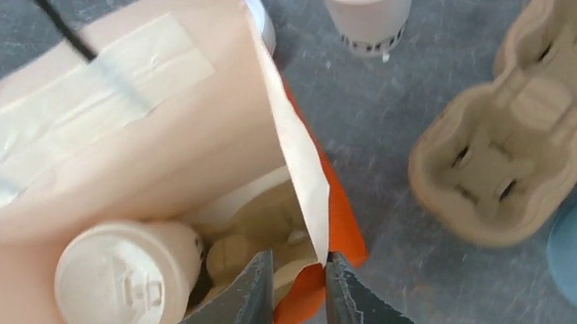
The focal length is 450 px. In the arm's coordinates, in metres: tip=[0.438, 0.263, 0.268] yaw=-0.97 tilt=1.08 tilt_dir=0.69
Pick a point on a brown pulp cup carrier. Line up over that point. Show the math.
Brown pulp cup carrier: at (538, 107)
Spot straight below the gripper: (352, 281)
Error right in the picture ≈ 0.142 m
Error up in the picture ≈ 0.120 m
Picture right, in the arm's axes = (cos(yaw), sin(yaw)) = (cos(-0.97), sin(-0.97)) = (0.565, -0.825)
Picture up, in the arm's axes = (-sin(yaw), cos(yaw)) = (0.825, 0.565)
Move = error right * picture right + error up * picture up = 0.142 * (0.565, -0.825) + 0.120 * (0.825, 0.565) = (0.179, -0.049) m
New position = tip + move = (0.438, 0.263) + (0.179, -0.049) = (0.617, 0.214) m
Length of the move = sqrt(0.179^2 + (-0.049)^2) = 0.186 m
Lined up to begin with (within 0.02 m)? 0.186 >= 0.02, so no
